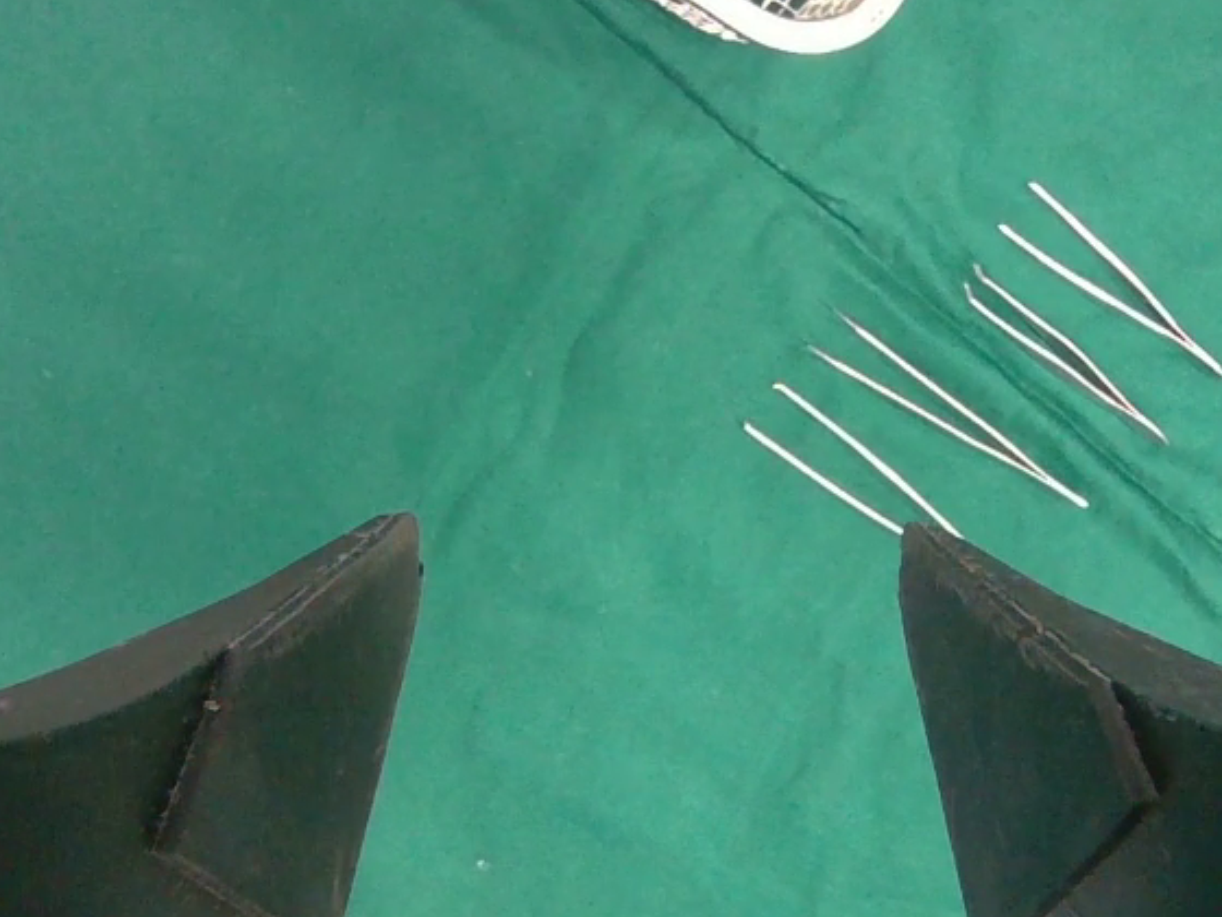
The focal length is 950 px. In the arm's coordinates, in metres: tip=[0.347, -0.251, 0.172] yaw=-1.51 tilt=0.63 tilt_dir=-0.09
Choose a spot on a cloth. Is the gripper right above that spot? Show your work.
Cloth: at (289, 230)
Spot straight below the gripper: (609, 361)
Offset right in the picture: about -0.093 m
Offset up in the picture: about 0.041 m
Picture right, in the arm's axes = (cos(yaw), sin(yaw)) = (cos(-1.51), sin(-1.51)) = (0.061, -0.998)
Picture up, in the arm's axes = (-sin(yaw), cos(yaw)) = (0.998, 0.061)
Move = offset right * picture right + offset up * picture up = -0.093 * (0.061, -0.998) + 0.041 * (0.998, 0.061) = (0.035, 0.095) m
New position = tip + move = (0.347, -0.251) + (0.035, 0.095) = (0.382, -0.156) m
Distance to move = sqrt(0.035^2 + 0.095^2) = 0.101 m
Lined up (within 0.02 m)? 0.101 >= 0.02, so no
